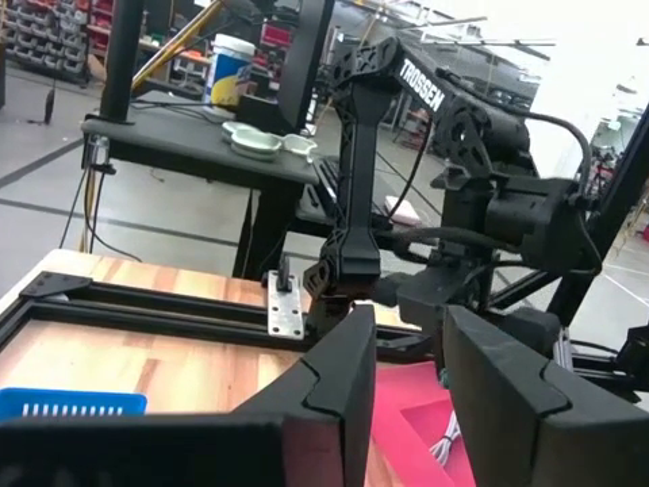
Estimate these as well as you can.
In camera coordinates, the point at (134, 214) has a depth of 3.02 meters.
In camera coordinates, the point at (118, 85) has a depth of 0.91 meters.
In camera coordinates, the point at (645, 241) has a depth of 5.13 meters.
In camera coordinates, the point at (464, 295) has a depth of 0.39 meters.
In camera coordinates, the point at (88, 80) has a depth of 5.43 meters.
